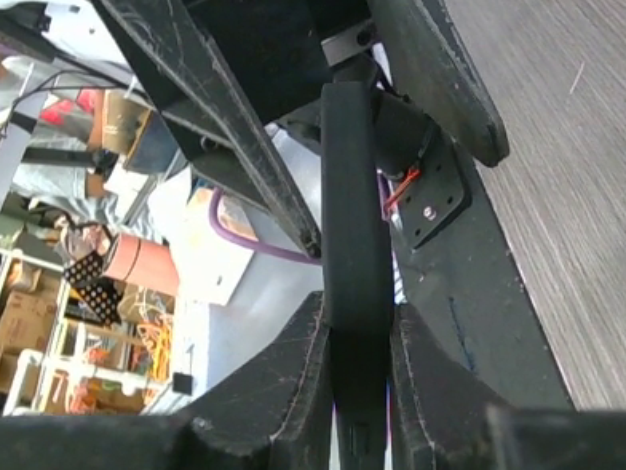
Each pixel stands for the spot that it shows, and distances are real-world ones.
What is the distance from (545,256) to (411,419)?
13.43 inches

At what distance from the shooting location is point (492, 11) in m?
0.54

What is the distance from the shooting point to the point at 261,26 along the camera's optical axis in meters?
0.21

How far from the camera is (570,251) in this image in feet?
1.22

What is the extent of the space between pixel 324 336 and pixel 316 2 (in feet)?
0.48

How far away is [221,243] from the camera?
782 mm

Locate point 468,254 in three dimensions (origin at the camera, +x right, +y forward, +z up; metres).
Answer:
(0.115, 0.452, -0.015)

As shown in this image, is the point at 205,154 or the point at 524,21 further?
the point at 524,21

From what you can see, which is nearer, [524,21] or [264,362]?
[264,362]

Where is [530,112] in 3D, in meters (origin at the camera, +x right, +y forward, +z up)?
(0.161, 0.447, 0.090)

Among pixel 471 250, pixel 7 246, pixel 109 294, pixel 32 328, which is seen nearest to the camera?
pixel 471 250

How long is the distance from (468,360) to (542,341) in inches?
2.39

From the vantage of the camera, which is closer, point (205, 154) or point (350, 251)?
point (350, 251)

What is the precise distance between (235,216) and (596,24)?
1.748 ft

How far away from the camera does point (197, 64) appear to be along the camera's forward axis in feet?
0.56

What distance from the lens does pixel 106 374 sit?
1858 mm

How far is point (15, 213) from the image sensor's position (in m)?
4.16

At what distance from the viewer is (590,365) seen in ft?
1.09

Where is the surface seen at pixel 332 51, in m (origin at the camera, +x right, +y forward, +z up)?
(0.008, 0.229, 0.067)

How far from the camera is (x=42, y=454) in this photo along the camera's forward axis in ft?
0.11

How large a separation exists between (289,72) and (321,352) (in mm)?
138

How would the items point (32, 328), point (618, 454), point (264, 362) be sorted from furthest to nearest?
point (32, 328), point (264, 362), point (618, 454)

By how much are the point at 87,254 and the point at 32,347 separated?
63.9 cm
